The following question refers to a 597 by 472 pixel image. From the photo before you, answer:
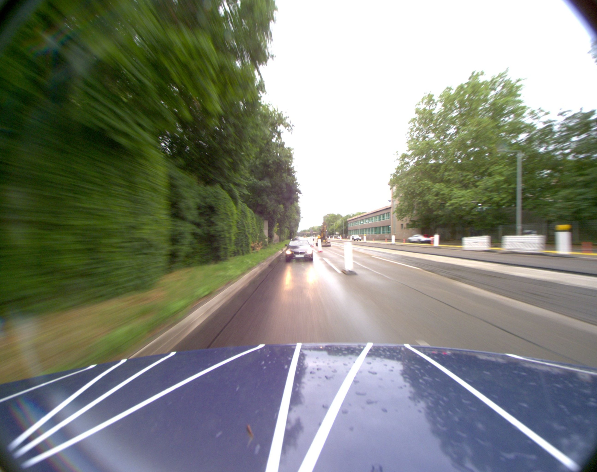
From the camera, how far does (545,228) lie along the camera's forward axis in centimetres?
2491

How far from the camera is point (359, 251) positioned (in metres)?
21.5

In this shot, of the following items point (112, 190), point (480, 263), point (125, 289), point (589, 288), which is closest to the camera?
point (112, 190)

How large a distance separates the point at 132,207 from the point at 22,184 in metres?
1.69

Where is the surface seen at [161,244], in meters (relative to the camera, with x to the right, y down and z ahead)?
(-4.15, 0.18, 6.31)

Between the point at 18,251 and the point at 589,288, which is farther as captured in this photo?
the point at 589,288

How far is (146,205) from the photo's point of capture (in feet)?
17.8

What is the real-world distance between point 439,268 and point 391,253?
8.30 m

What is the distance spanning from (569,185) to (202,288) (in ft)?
120

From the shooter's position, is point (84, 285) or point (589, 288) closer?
point (84, 285)

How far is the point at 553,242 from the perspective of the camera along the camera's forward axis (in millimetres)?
23372

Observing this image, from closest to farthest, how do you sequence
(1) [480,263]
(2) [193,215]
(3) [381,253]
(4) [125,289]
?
(4) [125,289]
(2) [193,215]
(1) [480,263]
(3) [381,253]

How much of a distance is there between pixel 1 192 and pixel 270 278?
684 centimetres

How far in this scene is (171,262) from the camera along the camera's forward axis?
8.19 metres

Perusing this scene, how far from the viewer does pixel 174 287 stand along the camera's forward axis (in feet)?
21.3

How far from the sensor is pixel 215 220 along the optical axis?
1139cm

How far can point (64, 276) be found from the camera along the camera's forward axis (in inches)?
152

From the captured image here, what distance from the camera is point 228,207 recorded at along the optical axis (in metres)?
11.9

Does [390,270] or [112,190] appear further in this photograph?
[390,270]

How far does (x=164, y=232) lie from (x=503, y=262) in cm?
1457

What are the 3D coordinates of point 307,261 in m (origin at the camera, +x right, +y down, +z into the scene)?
(0.54, 1.54, 13.82)

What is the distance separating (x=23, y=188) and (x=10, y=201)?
0.27 m

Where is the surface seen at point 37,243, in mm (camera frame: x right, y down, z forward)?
(-4525, 87, 3617)
